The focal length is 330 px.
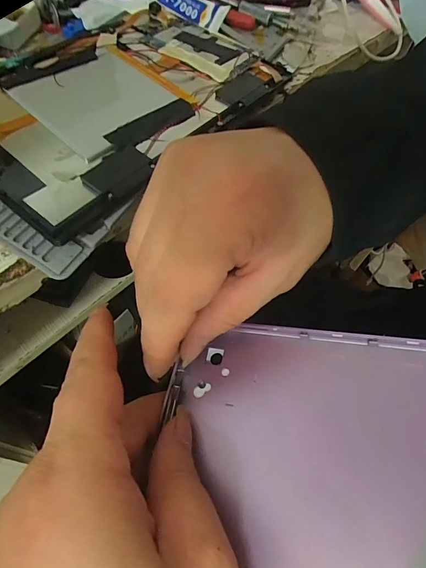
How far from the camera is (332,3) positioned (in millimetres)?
399

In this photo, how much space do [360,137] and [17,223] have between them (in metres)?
0.225

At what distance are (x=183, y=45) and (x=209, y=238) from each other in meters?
0.248

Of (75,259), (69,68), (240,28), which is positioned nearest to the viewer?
(75,259)

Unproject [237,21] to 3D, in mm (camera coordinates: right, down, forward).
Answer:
(25, -261, 332)

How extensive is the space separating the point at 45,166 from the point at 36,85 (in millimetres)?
81

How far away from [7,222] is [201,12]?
0.946ft

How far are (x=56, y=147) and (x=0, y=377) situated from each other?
263 mm

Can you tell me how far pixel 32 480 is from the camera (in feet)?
0.301

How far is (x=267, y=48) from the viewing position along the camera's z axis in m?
0.318

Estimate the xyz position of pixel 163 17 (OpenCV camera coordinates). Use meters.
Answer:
(-0.045, -0.241, 0.302)

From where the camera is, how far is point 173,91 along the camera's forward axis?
0.245m

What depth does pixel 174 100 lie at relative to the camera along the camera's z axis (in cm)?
23.9

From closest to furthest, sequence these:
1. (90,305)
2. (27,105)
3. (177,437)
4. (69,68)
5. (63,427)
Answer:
(63,427), (177,437), (27,105), (69,68), (90,305)

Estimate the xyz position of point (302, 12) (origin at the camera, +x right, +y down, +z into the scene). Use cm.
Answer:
(9.8, -29.8, 36.9)

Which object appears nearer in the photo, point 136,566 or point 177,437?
point 136,566

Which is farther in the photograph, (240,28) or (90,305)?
(90,305)

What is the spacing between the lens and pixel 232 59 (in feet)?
0.902

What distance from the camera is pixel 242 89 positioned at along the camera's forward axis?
257 millimetres

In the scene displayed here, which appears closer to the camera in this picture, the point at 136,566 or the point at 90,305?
the point at 136,566

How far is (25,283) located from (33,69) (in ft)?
0.563

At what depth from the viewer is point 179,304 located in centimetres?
11.9

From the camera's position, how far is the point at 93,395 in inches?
4.42
